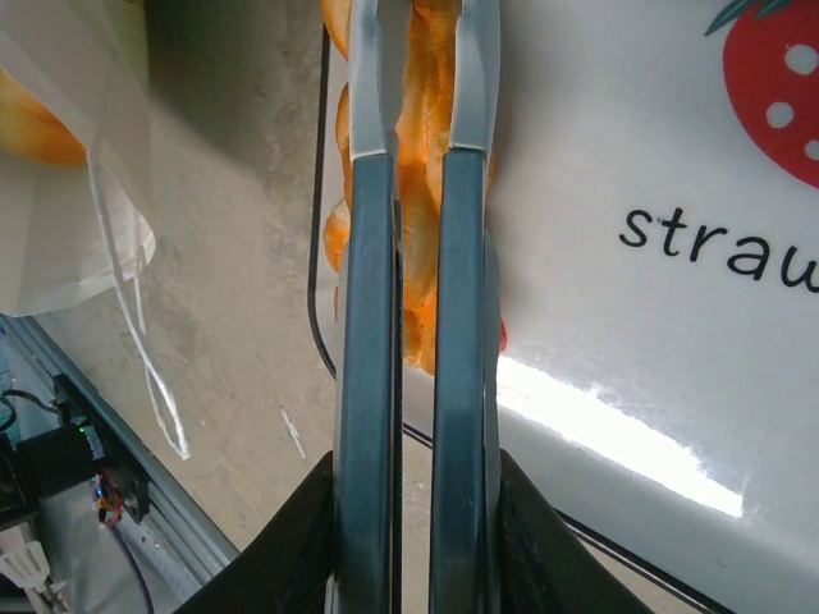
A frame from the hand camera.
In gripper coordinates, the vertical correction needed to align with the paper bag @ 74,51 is 0.071 m up.
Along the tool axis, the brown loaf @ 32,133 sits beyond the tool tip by 0.175 m.
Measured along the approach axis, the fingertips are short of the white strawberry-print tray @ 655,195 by 0.074 m.
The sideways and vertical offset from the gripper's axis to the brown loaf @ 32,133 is 0.184 m to the left and 0.035 m up.
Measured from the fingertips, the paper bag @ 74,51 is 0.176 m away.
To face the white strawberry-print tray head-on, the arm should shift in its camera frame up.
